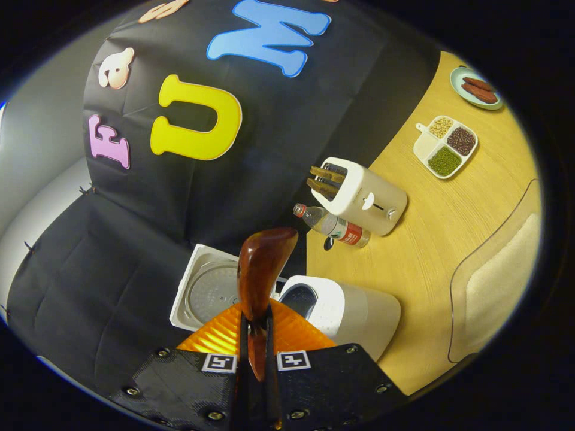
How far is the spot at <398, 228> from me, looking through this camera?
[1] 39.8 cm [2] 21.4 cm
[1]
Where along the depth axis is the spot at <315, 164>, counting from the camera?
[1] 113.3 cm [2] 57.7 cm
[2]
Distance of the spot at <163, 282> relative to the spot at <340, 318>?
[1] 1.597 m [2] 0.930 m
[2]
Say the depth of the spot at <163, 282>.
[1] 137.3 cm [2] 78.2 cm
[2]
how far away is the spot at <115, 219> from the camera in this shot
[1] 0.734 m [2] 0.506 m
[1]
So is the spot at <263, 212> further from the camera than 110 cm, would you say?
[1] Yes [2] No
[2]
